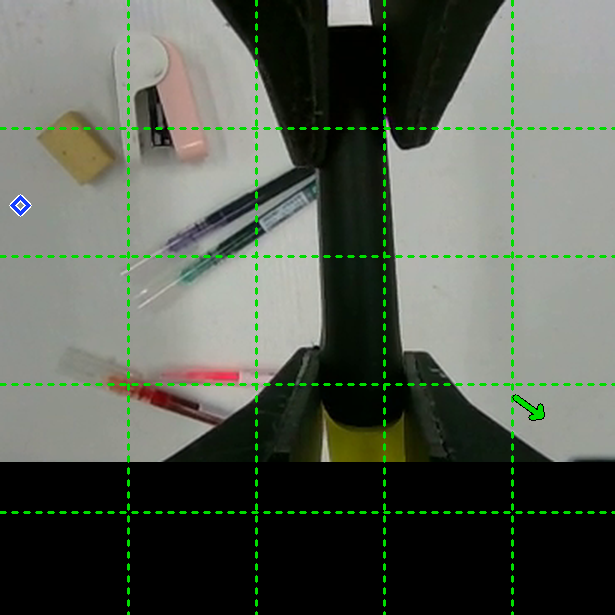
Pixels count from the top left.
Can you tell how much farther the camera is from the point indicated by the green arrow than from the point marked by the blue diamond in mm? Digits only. 64
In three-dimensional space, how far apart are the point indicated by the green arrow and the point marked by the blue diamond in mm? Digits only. 344
